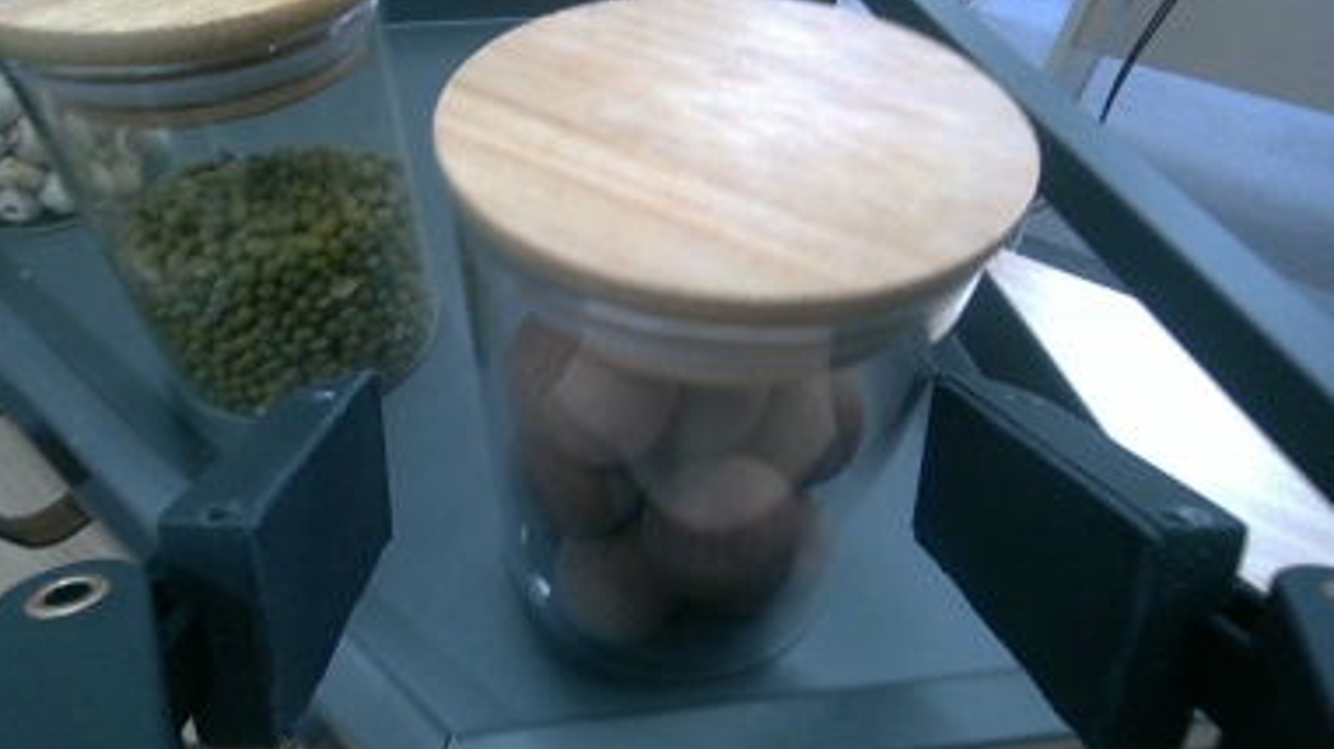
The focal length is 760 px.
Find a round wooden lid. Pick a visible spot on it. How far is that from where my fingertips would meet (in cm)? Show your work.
Where the fingertips would meet: pixel (649, 425), depth ≈ 11.2 cm
Round wooden lid: pixel (737, 159), depth ≈ 8.1 cm
Forward = object depth - fingertip depth = 8.1 - 11.2 = -3.1 cm
Right of the fingertips ≈ 0.7 cm
Down from the fingertips ≈ -3.1 cm
Distance = √(forward² + right² + down²) = √((-3.1)² + 0.7² + (-3.1)²) = 4.4 cm
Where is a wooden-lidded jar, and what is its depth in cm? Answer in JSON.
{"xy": [197, 64], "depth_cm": 11.1}
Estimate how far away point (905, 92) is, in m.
0.091
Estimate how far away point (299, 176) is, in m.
0.132
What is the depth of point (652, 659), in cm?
12.4
